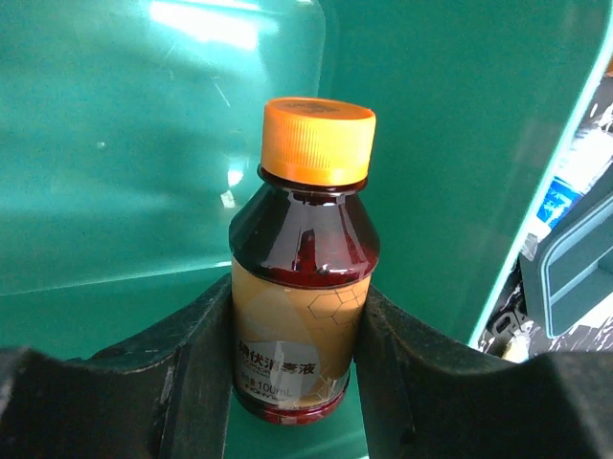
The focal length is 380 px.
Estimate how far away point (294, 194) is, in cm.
9.7
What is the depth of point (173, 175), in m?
0.18
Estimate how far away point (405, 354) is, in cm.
7.0
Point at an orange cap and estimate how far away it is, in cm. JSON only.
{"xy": [318, 139], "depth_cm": 8.8}
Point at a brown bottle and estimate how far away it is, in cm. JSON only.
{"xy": [305, 239], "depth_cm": 9.7}
